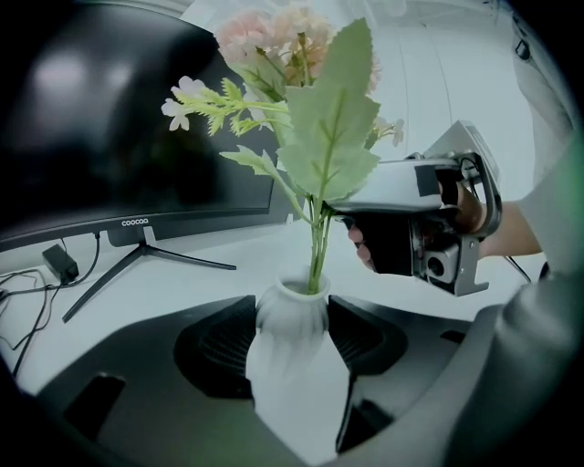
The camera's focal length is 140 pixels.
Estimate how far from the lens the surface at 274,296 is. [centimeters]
8.1 cm
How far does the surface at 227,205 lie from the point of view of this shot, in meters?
0.283 m
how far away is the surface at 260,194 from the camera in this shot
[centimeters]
34.5 cm
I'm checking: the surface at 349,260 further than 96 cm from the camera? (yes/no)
No
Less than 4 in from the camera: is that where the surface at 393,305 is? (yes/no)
No
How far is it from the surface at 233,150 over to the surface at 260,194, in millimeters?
129 mm
